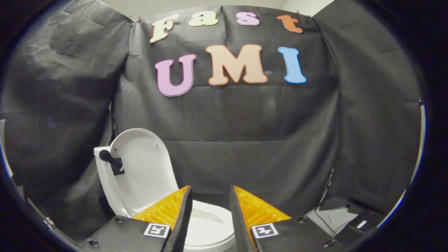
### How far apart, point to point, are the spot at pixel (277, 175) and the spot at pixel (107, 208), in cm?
Straight-line distance, the spot at pixel (277, 175) to the spot at pixel (107, 208): 109.0 cm.

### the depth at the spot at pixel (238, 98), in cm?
The camera sees the spot at pixel (238, 98) at a depth of 82.0 cm.

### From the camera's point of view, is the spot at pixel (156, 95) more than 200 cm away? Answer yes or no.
No.

